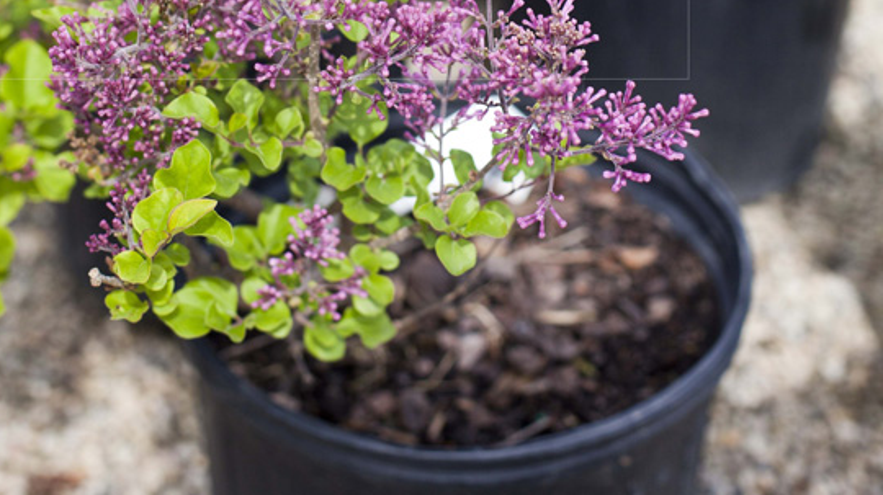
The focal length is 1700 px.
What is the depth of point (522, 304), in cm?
88.6
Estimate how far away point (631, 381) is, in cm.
83.0
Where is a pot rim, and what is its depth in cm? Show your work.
Location: (553, 441)
Endpoints: (264, 422), (744, 314)
Size in pixels = √((744 - 264)² + (422 - 314)²) = 492 px
Physical size ≈ 21.2 cm
Depth = focal length × physical size / size in pixels = 1700 × 21.2 / 492 = 73.3 cm
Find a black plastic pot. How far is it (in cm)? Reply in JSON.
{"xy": [684, 5], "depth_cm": 107.8}
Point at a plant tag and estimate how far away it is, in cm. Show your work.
Location: (478, 151)
Endpoints: (389, 205), (524, 115)
Size in pixels = √((524 - 389)² + (205 - 115)²) = 162 px
Physical size ≈ 6.9 cm
Depth = focal length × physical size / size in pixels = 1700 × 6.9 / 162 = 72.4 cm
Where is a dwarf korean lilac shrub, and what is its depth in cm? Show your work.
Location: (316, 85)
Endpoints: (56, 80), (694, 100)
Size in pixels = √((694 - 56)² + (100 - 80)²) = 638 px
Physical size ≈ 23.4 cm
Depth = focal length × physical size / size in pixels = 1700 × 23.4 / 638 = 62.4 cm
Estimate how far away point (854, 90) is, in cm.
131.4
